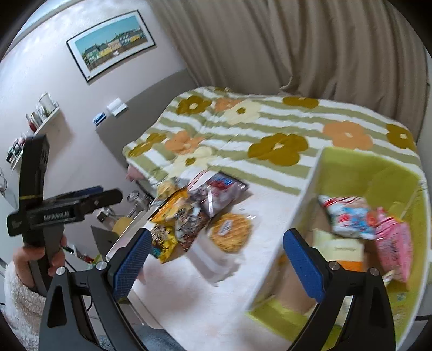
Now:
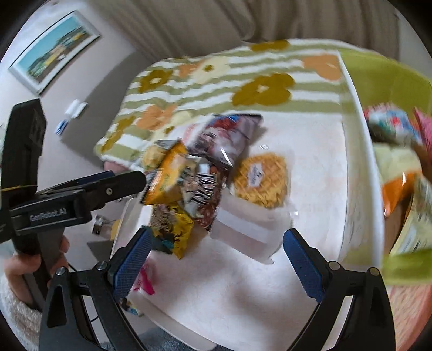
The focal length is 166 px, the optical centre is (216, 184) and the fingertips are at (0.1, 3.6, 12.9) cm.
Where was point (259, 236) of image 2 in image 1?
[212, 267]
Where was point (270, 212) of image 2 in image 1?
[225, 255]
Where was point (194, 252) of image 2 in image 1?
[172, 262]
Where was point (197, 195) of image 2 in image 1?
[184, 227]
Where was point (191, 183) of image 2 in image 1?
[182, 219]
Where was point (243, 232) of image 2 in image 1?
[204, 261]
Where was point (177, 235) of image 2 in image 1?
[165, 248]
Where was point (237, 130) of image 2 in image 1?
[227, 192]
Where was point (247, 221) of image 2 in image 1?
[208, 255]
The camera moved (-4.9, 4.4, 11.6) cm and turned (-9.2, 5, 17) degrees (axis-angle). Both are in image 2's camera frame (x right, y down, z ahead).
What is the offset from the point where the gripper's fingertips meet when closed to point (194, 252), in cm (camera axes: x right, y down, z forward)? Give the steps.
In image 1: (172, 262)
Lens distortion: too large to triangulate
Depth by eye ~ 25.8 cm
Right of the camera ~ -3.6 cm
Down from the camera ~ 11.2 cm
Offset = (right, down, depth) - fingertips = (-3.6, 11.2, 25.8) - (0.1, 3.6, 12.9) = (-3.7, 7.6, 12.9) cm
Between the fingers? no
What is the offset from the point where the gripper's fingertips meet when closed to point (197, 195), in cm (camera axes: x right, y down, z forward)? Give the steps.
In image 1: (184, 227)
Lens distortion: small
Corrected for the turn = (184, 227) rotated by (9.2, -5, -17) degrees = (180, 210)
Disparity in x = 180 - 197 = -17 px
Pixels from centre = 180 - 216 = -36 px
Depth = (focal length * move right - pixels from centre * move ahead) / disparity = (166 * (-4.9) - (-36) * 11.6) / (-17) = (-813.4 - (-417.6)) / (-17) = -395.8 / (-17) = 23.3 cm
Right of the camera = (x - centre x) * depth / focal length = (197 - 216) * 23.3 / 166 = -2.7 cm
Down from the camera = (y - centre y) * depth / focal length = (195 - 184) * 23.3 / 166 = 1.5 cm
Offset = (right, down, depth) - fingertips = (-2.7, 1.5, 23.3) - (0.1, 3.6, 12.9) = (-2.8, -2.1, 10.4) cm
Between the fingers? no
